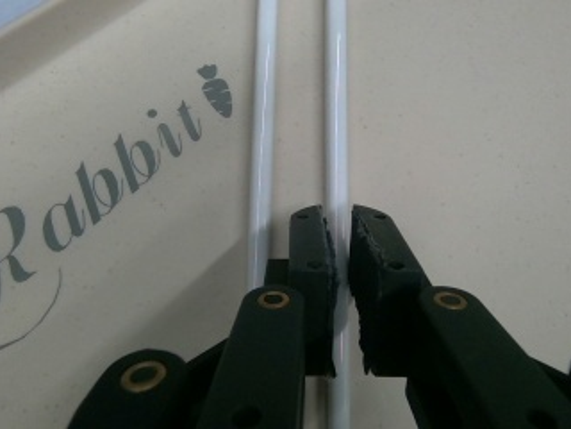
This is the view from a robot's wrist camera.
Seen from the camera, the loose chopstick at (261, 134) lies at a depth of 12.8 centimetres.
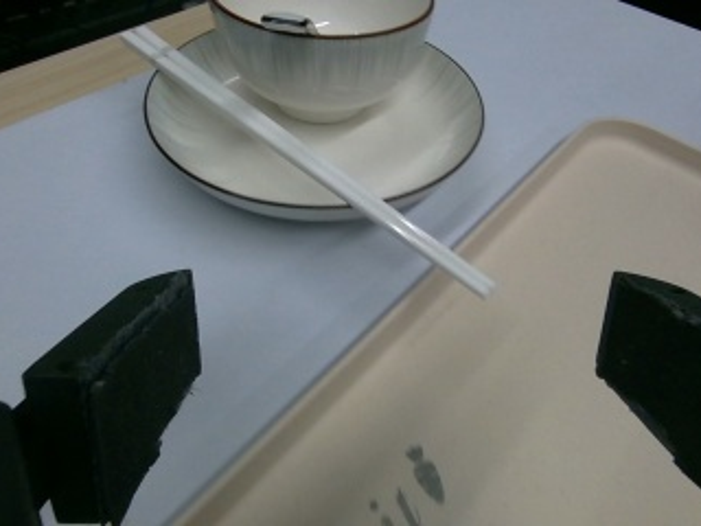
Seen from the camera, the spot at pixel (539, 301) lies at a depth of 21.9 centimetres.
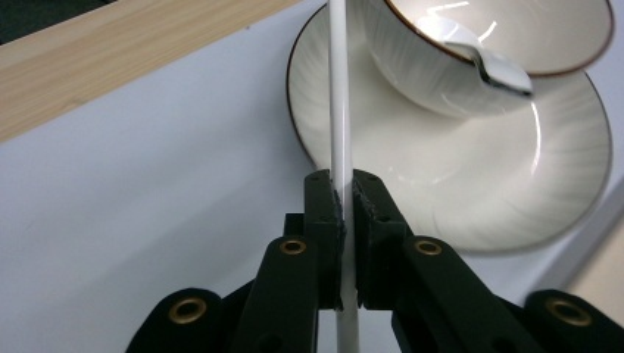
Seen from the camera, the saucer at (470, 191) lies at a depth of 18.3 centimetres.
